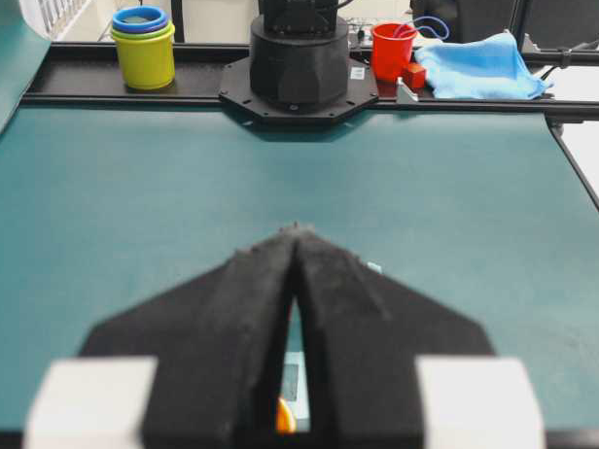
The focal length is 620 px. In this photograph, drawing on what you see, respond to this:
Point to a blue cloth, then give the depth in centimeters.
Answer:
[479, 67], 84.1 centimeters

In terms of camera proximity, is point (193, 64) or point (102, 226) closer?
point (102, 226)

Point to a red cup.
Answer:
(391, 50)

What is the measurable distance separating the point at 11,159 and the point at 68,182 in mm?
88

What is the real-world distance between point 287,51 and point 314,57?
0.031 meters

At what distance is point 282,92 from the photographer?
708 millimetres

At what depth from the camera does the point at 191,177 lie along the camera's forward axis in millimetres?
646

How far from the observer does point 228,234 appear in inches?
22.44

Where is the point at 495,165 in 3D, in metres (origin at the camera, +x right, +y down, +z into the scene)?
(0.216, -0.065, 0.685)

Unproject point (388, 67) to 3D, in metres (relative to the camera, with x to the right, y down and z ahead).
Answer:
(0.115, -0.203, 0.803)

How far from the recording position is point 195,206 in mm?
605

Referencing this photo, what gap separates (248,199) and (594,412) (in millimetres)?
353

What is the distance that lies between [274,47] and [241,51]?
0.723 feet

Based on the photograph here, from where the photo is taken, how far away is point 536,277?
0.535 meters

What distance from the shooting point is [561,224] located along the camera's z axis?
0.601 metres

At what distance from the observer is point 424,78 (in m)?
0.803

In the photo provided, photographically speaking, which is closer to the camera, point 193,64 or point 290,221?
point 290,221

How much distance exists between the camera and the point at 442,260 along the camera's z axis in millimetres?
549
